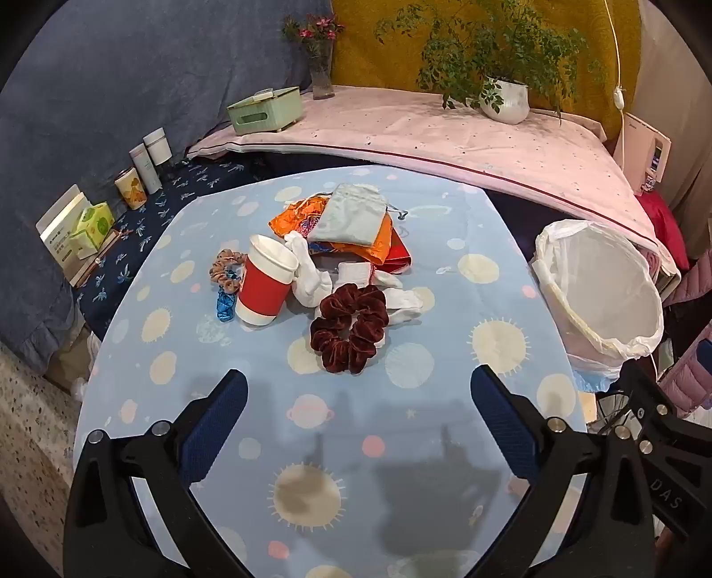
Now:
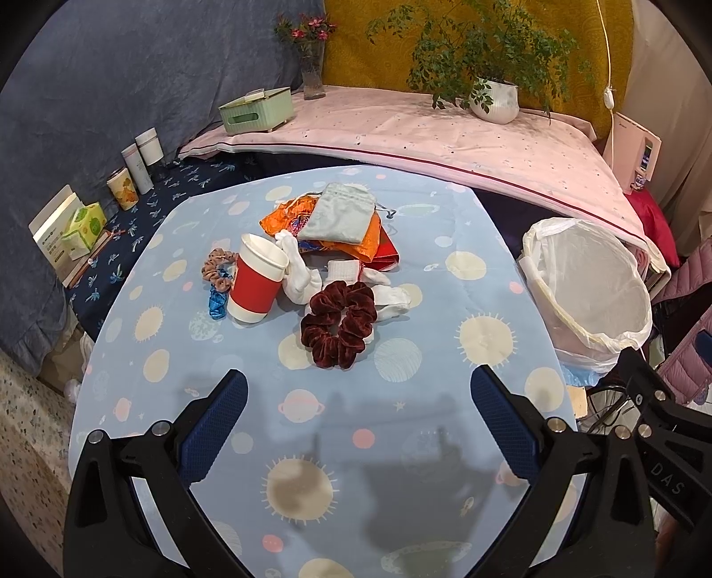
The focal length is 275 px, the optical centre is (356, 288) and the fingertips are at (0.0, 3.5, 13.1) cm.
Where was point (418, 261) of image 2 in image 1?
[430, 263]
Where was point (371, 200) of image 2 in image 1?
[382, 201]
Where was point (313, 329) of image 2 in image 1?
[323, 333]
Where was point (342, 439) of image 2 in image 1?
[350, 446]
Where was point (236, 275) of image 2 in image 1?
[244, 277]
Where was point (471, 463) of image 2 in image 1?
[483, 474]
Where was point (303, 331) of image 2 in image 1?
[312, 335]
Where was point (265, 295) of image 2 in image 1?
[274, 297]
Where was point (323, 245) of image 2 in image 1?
[333, 246]
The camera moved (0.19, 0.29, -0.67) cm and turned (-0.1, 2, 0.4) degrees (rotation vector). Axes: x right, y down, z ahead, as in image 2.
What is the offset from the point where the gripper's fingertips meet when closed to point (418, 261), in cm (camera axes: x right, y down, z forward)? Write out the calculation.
In image 1: (430, 263)
Lens distortion: small
Corrected for the turn = (430, 263) rotated by (0.1, -2, -0.4) degrees = (420, 262)
Shift in x = 420 - 418 = 2 px, too small to triangulate
Depth ≈ 34.0 cm
Right of the camera ≈ 7.7 cm
Down from the camera ≈ -3.5 cm
From the fingertips = (right, down, depth) - fingertips = (7.7, -3.5, 34.0) - (0.0, 3.5, 13.1) = (7.7, -7.0, 20.9) cm
Between the fingers? no
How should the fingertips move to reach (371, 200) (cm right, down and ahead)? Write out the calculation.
In image 1: (382, 201)
Lens distortion: small
Corrected for the turn = (382, 201) rotated by (0.1, -2, -0.4) degrees = (372, 201)
Shift in x = 372 - 371 = 1 px, too small to triangulate
Depth ≈ 33.4 cm
Right of the camera ≈ 1.8 cm
Down from the camera ≈ -11.1 cm
From the fingertips = (right, down, depth) - fingertips = (1.8, -11.1, 33.4) - (0.0, 3.5, 13.1) = (1.8, -14.6, 20.3) cm
Between the fingers? no
